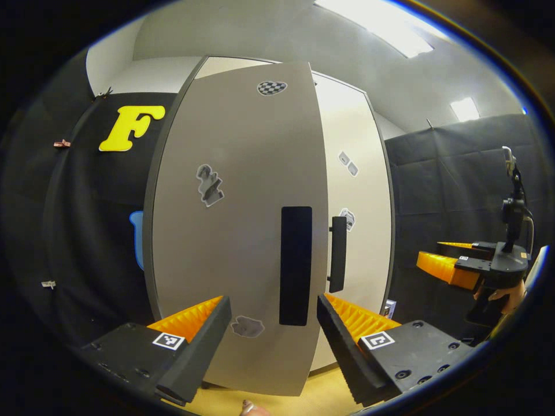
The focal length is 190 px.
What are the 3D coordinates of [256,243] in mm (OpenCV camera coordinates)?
(-24, 46, 204)

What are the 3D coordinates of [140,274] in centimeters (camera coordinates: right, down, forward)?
(-53.5, 29.3, 53.6)

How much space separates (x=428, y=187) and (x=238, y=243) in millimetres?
1196

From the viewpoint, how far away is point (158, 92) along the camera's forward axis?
0.655m

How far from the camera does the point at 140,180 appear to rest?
589mm

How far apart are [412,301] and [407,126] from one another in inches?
87.68

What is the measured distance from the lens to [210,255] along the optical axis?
8.34 inches

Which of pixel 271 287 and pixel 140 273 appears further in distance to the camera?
pixel 140 273

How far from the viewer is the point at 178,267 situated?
0.707 ft

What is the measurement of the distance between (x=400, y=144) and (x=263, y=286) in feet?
4.468

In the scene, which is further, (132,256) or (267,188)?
(132,256)

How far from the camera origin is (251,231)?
20.7 cm

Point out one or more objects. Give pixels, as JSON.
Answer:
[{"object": "wooden floor", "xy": [321, 393]}]

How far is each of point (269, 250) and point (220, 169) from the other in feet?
0.426

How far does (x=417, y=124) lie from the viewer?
158.4 cm

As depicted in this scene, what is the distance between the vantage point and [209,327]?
3.44 inches

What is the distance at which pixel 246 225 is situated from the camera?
0.686 ft

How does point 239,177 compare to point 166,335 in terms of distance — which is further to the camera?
point 239,177
